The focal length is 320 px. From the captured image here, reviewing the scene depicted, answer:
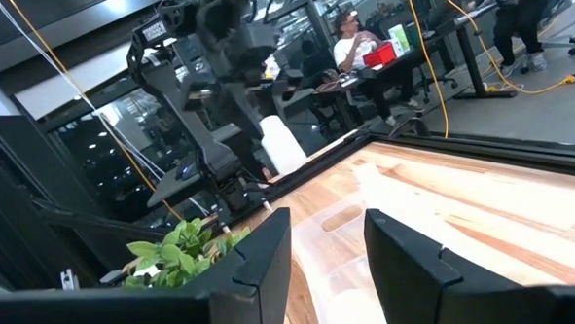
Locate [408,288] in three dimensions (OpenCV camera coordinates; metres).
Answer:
(0.028, 0.029, 0.070)

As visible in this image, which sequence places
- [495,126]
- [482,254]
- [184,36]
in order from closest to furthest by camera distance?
[482,254], [184,36], [495,126]

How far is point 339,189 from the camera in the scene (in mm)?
640

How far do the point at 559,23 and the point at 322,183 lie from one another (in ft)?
13.331

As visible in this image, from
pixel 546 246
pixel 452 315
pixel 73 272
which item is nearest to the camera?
pixel 452 315

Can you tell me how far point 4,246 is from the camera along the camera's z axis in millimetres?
2373

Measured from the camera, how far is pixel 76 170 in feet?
11.592

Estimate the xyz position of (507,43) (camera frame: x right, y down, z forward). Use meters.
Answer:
(2.237, -1.208, 3.044)

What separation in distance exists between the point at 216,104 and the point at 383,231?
1.214ft

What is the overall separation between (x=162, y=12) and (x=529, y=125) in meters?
2.574

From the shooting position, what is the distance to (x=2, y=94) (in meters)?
3.320

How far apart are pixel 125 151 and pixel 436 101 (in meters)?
3.460

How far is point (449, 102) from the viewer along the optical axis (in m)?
3.407

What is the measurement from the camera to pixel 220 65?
43.7 cm

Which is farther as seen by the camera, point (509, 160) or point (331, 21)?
point (331, 21)

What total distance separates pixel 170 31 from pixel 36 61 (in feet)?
12.557

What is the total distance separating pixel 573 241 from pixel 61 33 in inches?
163.41

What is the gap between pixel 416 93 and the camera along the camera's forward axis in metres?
3.371

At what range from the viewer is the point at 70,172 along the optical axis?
304.7cm

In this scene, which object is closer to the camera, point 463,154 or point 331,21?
point 463,154

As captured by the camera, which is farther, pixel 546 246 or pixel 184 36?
pixel 184 36

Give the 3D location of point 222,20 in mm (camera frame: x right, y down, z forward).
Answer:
(-87, -189, 424)

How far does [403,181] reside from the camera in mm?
534
